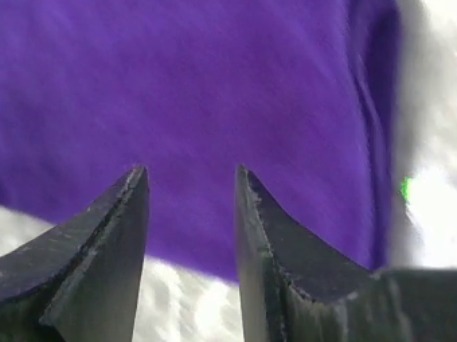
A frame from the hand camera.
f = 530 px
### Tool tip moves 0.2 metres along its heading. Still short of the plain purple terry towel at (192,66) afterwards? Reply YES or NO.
NO.

